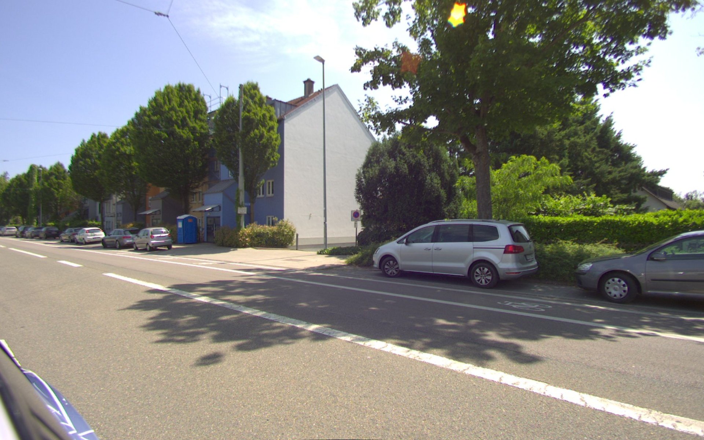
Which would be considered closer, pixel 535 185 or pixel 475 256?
pixel 475 256

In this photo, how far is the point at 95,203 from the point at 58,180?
8260mm

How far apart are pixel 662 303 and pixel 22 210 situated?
273 ft

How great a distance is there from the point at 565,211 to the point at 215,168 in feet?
92.8

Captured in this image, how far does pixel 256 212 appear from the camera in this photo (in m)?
29.3

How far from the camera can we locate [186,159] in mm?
31857

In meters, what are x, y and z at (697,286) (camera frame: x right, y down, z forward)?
(6.37, 1.19, 6.64)

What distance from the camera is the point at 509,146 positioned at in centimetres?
2666

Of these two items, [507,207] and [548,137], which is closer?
[507,207]

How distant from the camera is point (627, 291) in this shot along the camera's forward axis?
23.8ft

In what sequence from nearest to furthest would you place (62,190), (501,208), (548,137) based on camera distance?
(501,208), (548,137), (62,190)

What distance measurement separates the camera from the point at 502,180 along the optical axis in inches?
656

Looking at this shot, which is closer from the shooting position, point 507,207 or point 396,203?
point 507,207

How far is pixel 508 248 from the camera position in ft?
29.0

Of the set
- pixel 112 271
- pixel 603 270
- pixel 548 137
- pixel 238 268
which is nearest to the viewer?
pixel 603 270

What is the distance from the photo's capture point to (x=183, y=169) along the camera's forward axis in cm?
2993

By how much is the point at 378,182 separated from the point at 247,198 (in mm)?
15280

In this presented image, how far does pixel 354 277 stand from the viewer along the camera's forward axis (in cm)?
1148

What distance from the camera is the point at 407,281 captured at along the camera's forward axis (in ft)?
34.7

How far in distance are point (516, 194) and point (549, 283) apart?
574 centimetres

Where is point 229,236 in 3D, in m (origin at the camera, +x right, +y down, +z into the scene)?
(-7.83, 1.16, 24.46)

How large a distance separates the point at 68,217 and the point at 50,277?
55.3 m

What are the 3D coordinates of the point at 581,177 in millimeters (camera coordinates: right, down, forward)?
(22067, -3737, 34319)
